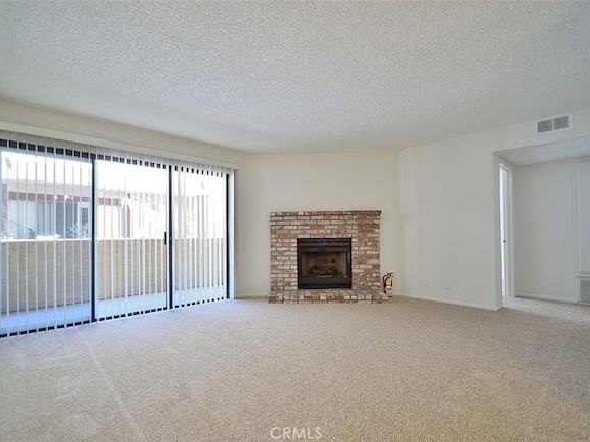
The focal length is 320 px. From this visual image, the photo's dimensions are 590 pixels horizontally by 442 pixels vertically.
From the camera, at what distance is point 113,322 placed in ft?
12.5

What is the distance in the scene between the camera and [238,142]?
4.79 metres

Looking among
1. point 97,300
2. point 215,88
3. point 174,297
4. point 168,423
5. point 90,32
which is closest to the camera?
point 168,423

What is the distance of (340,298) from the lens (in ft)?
15.9

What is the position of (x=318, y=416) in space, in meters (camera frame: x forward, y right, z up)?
(1.84, 0.14, -1.13)

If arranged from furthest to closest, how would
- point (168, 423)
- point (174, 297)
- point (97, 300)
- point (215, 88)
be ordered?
point (174, 297) → point (97, 300) → point (215, 88) → point (168, 423)

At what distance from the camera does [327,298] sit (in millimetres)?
4874

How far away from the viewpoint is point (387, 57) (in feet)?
8.22

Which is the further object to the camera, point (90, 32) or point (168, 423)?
point (90, 32)

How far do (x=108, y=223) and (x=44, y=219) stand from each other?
2.08 ft

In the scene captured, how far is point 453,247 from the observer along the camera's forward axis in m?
4.85

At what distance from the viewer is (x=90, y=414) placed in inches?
74.4

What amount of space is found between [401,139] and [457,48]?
98.6 inches

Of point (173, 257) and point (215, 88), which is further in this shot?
point (173, 257)

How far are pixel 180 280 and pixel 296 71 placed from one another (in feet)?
10.9

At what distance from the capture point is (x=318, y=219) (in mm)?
5428

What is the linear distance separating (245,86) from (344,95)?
3.22ft

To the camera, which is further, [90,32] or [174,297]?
[174,297]

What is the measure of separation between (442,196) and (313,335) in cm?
313

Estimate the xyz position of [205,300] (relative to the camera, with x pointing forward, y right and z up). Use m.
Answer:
(4.92, -1.38, -1.23)

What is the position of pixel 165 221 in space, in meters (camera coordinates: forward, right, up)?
(4.45, -1.81, 0.00)

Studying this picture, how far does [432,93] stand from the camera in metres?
3.18

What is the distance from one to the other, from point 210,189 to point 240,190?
0.56 meters
